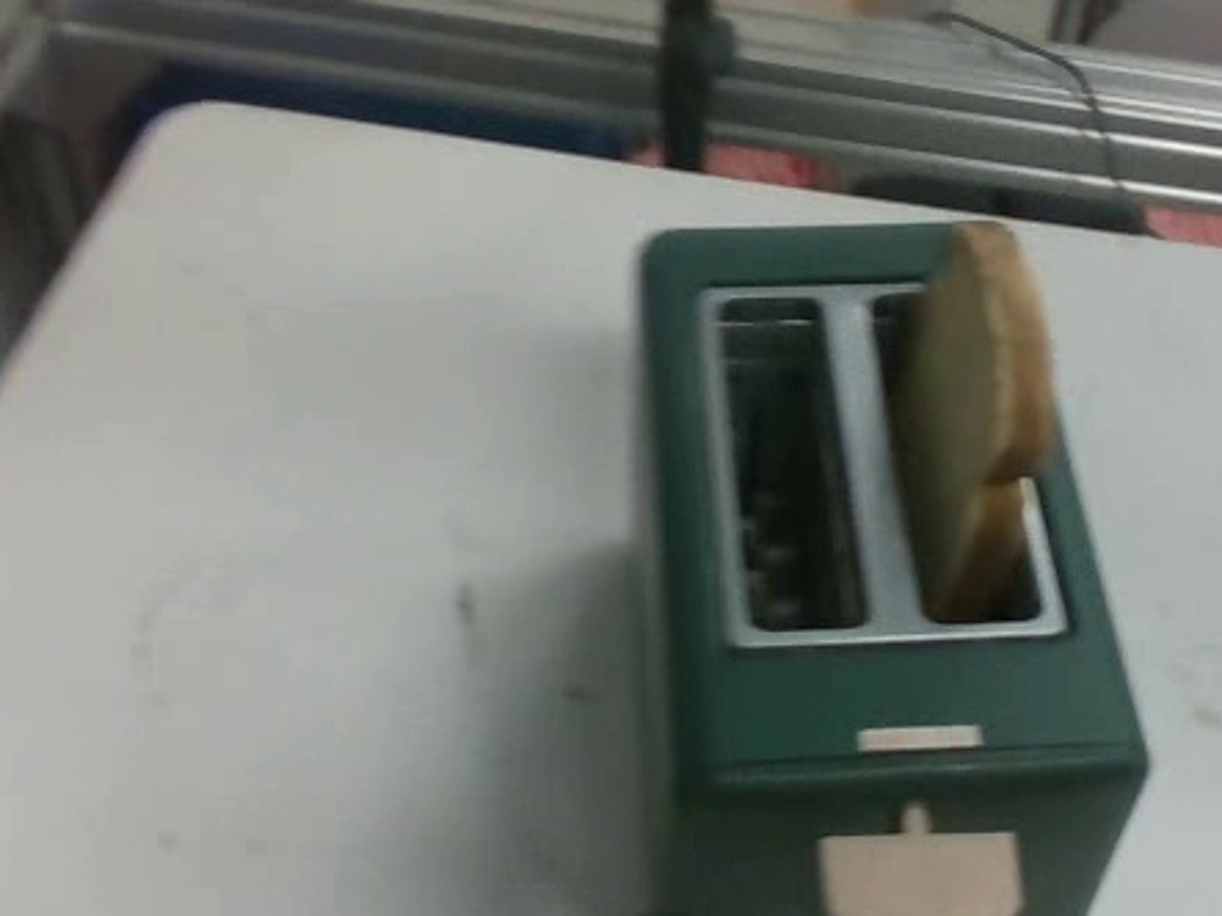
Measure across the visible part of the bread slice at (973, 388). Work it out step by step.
Real size ≈ 11.0 cm
Edges: (973, 222), (973, 619)
Apparent size = 619 - 222 = 397 px
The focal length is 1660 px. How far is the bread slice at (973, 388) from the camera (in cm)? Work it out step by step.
Depth = focal length × real size / apparent size = 1660 × 11.0 / 397 = 46.0 cm
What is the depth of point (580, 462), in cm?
68.7
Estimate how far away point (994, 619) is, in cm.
48.2
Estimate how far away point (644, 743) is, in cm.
59.5
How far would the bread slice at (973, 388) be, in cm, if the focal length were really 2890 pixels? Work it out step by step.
Depth = focal length × real size / apparent size = 2890 × 11.0 / 397 = 80.1 cm
